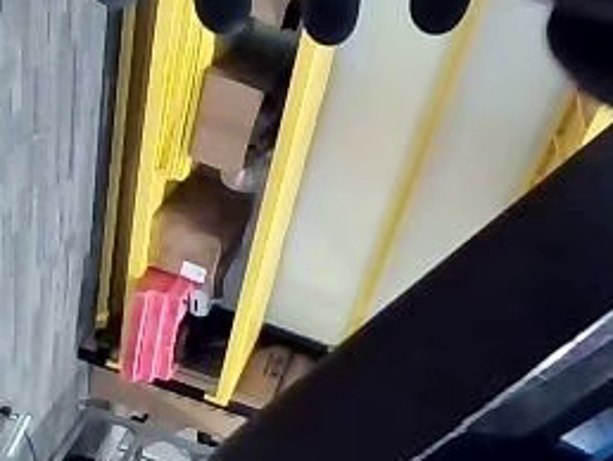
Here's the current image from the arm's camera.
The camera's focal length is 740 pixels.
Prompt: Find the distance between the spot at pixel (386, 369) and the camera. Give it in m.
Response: 0.187

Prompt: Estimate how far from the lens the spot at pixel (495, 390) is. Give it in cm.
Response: 16.8

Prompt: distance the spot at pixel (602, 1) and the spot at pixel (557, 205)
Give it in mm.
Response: 124

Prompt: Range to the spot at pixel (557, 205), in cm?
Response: 17.7

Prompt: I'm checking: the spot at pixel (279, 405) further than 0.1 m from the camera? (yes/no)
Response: Yes

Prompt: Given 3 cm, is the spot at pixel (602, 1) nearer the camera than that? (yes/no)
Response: No

